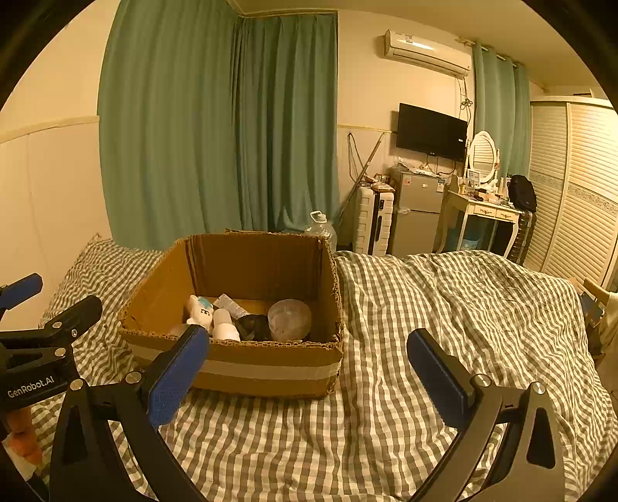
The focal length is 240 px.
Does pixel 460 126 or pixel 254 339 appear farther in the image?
pixel 460 126

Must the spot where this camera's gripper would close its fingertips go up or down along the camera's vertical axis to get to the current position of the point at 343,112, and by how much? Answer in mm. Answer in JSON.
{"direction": "up", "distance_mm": 1371}

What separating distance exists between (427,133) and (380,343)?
202.5 centimetres

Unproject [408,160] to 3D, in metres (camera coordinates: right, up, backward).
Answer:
(0.930, 0.927, -1.843)

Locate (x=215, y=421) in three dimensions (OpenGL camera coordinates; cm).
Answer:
(-12.8, -22.8, -26.6)

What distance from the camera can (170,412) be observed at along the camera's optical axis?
0.215ft

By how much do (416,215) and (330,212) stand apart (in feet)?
2.63

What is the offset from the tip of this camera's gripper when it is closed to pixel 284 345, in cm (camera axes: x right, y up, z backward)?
(-2.3, -4.9, -10.6)

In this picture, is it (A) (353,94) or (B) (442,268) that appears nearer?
(B) (442,268)

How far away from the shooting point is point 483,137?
1489mm

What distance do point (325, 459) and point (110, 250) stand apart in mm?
850

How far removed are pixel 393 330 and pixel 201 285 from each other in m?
0.40

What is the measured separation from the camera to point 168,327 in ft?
1.19

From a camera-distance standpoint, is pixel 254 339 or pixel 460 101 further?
pixel 460 101

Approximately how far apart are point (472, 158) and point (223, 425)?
246.8 centimetres

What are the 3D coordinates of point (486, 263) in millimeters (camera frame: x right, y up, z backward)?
(503, -3, -513)

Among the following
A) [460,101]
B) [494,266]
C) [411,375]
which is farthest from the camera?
[460,101]

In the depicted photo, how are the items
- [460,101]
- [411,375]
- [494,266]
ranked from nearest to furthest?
[411,375], [494,266], [460,101]

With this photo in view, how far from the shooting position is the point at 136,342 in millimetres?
232

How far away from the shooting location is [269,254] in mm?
454

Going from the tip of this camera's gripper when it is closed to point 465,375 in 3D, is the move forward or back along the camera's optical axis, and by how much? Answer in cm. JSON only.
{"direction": "back", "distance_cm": 6.3}

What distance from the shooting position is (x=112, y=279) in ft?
1.65

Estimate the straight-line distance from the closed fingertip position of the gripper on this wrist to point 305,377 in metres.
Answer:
0.17

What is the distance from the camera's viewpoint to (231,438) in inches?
9.65

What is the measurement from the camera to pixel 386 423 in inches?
9.92

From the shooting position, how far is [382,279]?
506mm

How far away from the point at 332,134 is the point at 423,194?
91.9cm
